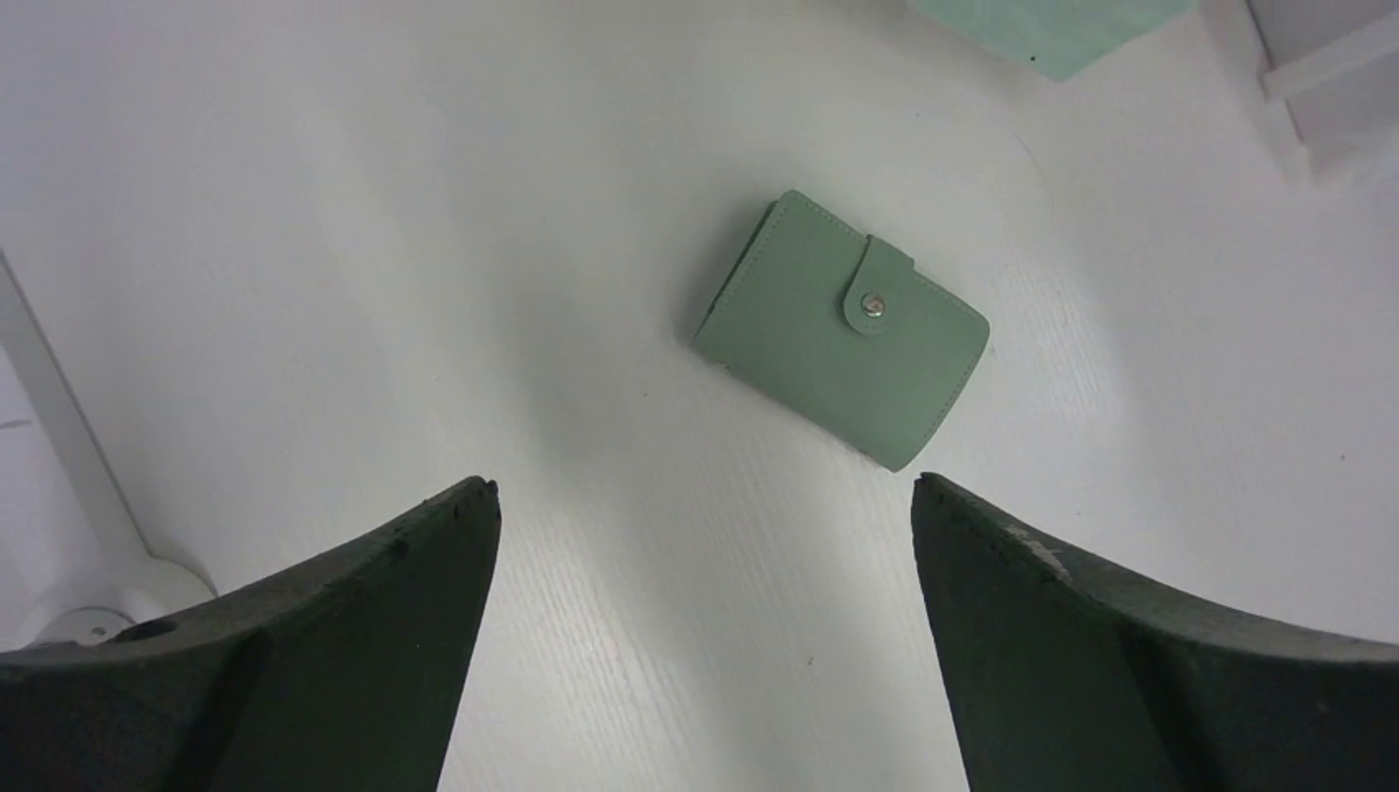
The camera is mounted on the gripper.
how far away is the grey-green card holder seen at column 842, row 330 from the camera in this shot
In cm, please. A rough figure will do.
Looks like 29 centimetres.
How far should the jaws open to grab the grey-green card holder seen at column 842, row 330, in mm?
Just about 105 millimetres.
